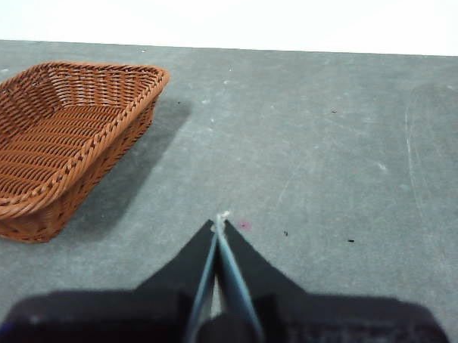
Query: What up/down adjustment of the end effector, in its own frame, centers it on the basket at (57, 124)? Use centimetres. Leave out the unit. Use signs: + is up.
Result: -4.2
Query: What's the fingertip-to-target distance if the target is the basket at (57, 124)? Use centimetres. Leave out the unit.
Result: 37.2
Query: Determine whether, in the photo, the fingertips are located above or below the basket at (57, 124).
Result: below
